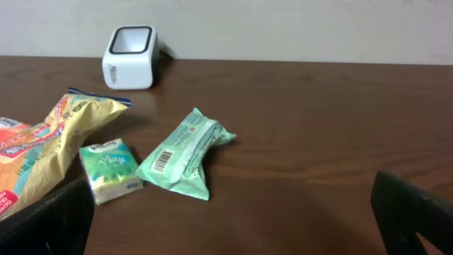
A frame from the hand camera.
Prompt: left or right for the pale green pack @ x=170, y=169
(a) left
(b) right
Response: a

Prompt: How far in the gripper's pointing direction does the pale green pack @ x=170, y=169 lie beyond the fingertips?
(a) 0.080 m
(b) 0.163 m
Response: b

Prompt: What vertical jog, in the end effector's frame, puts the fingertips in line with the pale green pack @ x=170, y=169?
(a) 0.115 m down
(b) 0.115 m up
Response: a

